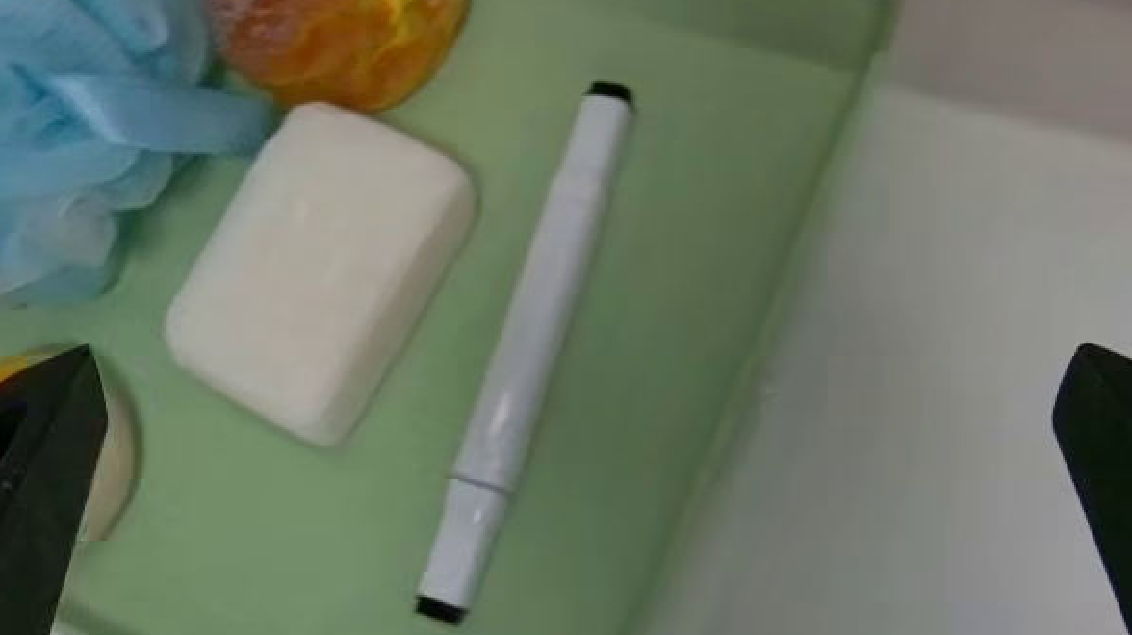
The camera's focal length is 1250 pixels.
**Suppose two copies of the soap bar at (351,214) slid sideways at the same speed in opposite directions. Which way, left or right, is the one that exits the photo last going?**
right

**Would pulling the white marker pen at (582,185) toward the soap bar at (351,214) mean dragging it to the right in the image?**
no

